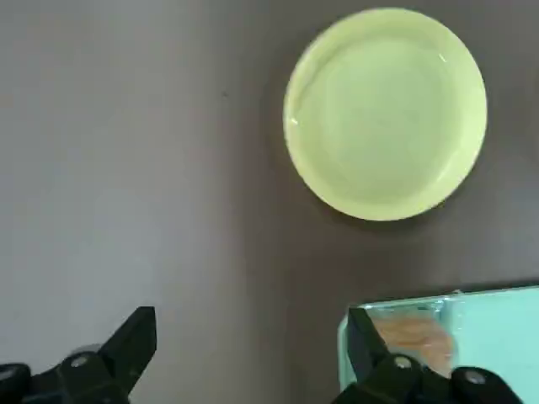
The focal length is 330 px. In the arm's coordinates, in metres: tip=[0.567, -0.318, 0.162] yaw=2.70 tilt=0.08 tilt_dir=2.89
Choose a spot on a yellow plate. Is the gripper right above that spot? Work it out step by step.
Yellow plate: pixel (384, 114)
Spot straight below the gripper: (252, 239)
Error right in the image ~ 0.125 m
Error up in the image ~ 0.120 m
Image right, in the arm's axes = (cos(yaw), sin(yaw)) = (cos(2.70), sin(2.70)) = (-0.904, 0.427)
Image up, in the arm's axes = (-sin(yaw), cos(yaw)) = (-0.427, -0.904)
Move = error right * image right + error up * image up = 0.125 * (-0.904, 0.427) + 0.120 * (-0.427, -0.904) = (-0.164, -0.055) m
Goal = tip + move = (0.567, -0.318) + (-0.164, -0.055) = (0.403, -0.373) m
Length of the move = sqrt((-0.164)**2 + (-0.055)**2) = 0.173 m
Lined up (within 0.02 m)? 0.173 >= 0.02, so no
